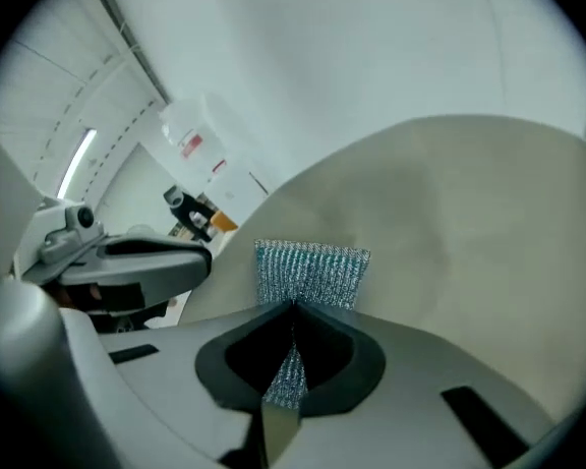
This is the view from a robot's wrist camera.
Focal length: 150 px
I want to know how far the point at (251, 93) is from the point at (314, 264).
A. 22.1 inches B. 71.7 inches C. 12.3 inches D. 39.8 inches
A.
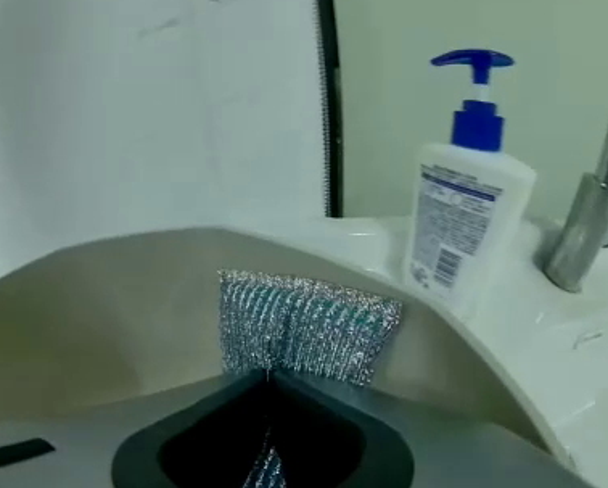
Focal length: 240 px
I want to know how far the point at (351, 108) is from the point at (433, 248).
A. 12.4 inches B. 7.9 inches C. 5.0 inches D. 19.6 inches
C.
